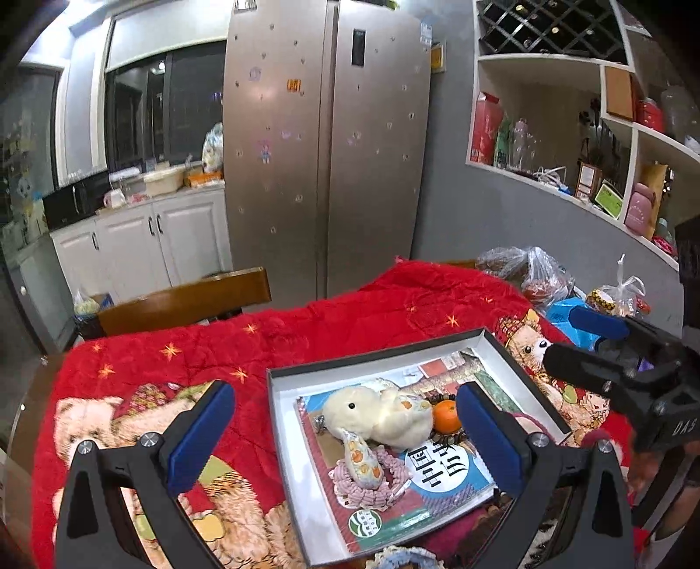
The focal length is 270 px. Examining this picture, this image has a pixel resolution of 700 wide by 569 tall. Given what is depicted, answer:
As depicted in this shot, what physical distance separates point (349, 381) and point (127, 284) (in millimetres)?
1745

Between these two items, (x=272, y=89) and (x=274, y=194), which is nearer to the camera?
(x=272, y=89)

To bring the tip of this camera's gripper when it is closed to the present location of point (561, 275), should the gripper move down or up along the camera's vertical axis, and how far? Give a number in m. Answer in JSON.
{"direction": "up", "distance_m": 0.101}

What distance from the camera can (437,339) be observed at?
1.136 ft

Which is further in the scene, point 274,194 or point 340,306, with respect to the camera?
point 274,194

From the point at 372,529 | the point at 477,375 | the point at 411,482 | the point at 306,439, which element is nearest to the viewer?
the point at 372,529

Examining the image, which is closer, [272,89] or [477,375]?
[477,375]

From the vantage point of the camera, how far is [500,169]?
2.633 ft

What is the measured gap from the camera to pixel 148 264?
1316 millimetres

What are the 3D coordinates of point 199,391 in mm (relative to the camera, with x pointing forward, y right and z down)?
(292, -184, 114)

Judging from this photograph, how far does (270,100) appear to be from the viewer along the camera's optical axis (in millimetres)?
788

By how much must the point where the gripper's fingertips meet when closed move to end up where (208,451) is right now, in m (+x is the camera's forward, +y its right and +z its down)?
(-0.052, -0.050, 0.020)

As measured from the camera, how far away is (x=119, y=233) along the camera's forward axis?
1136 millimetres

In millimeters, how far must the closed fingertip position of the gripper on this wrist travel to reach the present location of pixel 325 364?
179

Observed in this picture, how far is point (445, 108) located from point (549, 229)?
29.05 inches

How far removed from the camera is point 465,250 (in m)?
1.082

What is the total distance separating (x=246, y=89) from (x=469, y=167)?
3.107ft

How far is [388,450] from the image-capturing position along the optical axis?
0.784 feet

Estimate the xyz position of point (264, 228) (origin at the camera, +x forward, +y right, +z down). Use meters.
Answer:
(1.095, -0.343, -0.317)

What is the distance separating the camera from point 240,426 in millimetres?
260

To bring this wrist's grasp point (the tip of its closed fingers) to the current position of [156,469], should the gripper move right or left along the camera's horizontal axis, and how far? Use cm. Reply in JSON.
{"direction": "left", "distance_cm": 5.3}

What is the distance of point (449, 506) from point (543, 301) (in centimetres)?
48.6

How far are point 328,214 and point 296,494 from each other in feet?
3.617

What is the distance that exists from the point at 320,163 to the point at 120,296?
5.041 ft

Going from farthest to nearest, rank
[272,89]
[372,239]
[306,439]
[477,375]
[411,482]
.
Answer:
[372,239] > [272,89] > [477,375] > [306,439] > [411,482]

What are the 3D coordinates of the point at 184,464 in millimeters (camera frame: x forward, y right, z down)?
(62, -50, 51)

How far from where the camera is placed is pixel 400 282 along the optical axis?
1.660 ft
